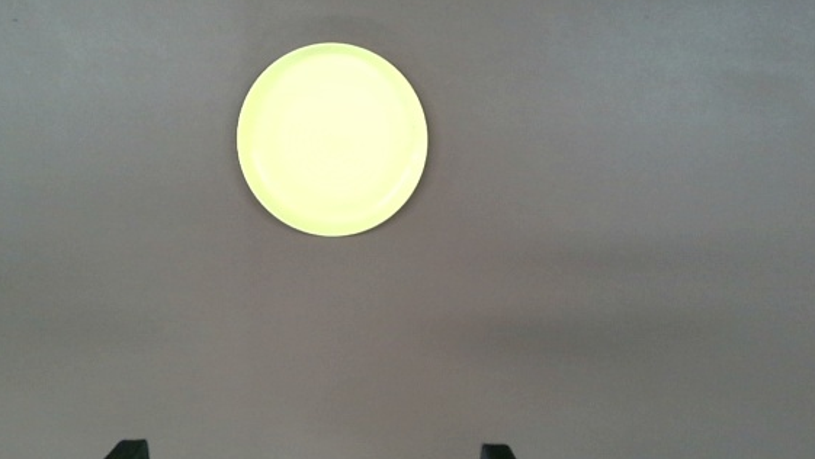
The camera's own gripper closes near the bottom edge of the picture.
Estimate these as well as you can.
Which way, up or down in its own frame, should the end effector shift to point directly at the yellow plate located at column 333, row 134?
up
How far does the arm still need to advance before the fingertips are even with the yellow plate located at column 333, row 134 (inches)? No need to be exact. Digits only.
16
